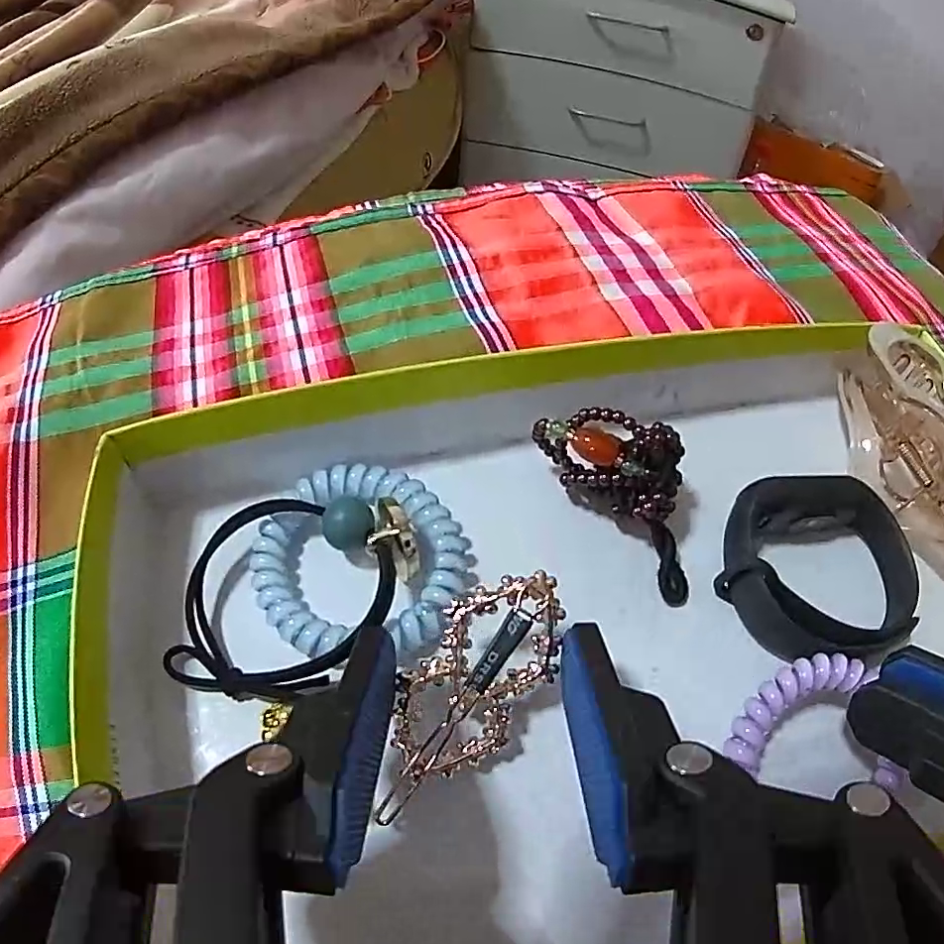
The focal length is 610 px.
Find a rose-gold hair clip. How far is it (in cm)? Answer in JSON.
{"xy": [486, 687], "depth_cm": 12.8}
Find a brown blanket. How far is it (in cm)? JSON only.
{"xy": [100, 38], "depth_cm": 54.6}
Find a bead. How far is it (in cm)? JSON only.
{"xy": [348, 517], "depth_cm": 14.4}
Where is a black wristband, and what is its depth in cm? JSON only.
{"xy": [772, 508], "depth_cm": 15.1}
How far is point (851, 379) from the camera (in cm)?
18.0
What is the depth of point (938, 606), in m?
0.15
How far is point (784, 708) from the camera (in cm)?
12.9
